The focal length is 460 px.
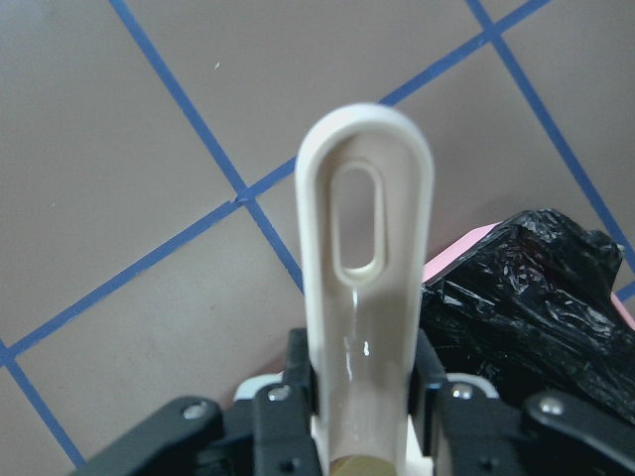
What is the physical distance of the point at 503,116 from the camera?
1.220ft

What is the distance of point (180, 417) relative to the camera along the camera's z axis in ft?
0.328

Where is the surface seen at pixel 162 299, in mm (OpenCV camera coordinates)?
(-132, 51, 374)

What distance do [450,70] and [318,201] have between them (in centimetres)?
30.0

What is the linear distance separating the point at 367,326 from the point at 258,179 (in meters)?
0.255

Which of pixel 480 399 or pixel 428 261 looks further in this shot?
pixel 428 261

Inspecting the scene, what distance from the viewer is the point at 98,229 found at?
0.373 m

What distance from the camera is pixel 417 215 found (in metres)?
0.123

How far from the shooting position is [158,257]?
374mm

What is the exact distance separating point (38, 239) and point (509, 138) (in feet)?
1.274

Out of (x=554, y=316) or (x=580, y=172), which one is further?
(x=580, y=172)

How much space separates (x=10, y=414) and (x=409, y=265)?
0.399m

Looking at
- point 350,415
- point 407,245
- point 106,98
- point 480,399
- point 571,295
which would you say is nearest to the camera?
point 480,399

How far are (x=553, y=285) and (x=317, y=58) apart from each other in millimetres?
242

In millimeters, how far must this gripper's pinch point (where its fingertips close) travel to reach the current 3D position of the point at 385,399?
19

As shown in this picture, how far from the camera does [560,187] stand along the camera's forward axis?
0.375 meters

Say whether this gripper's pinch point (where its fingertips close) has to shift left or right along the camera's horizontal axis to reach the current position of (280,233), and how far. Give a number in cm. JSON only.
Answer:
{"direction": "left", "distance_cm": 4.8}

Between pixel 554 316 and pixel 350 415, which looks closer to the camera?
pixel 350 415

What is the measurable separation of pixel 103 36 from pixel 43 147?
3.98 inches

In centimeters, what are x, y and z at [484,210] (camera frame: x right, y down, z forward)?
(12.8, -2.1, 37.4)

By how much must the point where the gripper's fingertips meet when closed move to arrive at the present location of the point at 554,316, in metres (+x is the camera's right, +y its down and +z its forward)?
(0.124, 0.009, 0.115)

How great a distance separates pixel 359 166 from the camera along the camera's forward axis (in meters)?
0.119

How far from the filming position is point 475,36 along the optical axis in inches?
14.56

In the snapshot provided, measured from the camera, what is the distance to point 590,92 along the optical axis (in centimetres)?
37.3

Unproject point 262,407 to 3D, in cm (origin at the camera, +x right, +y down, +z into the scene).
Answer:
(-1.4, 3.8, 10.3)

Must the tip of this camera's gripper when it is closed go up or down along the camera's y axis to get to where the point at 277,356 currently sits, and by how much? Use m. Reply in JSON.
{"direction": "down", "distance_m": 0.059}

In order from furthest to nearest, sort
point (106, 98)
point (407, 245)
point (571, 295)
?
point (106, 98) > point (571, 295) > point (407, 245)
